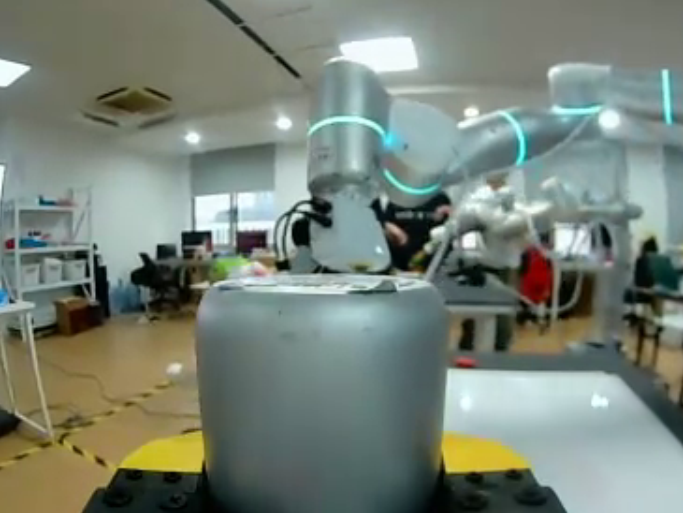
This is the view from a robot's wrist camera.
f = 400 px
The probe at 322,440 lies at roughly 2.5 in from the camera.
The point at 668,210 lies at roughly 143.8 in from the camera.
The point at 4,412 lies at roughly 60.6 in from the camera.
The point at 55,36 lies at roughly 81.0 in from the camera.
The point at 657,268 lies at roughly 77.4 in from the camera.
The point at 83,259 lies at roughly 164.5 in from the camera.
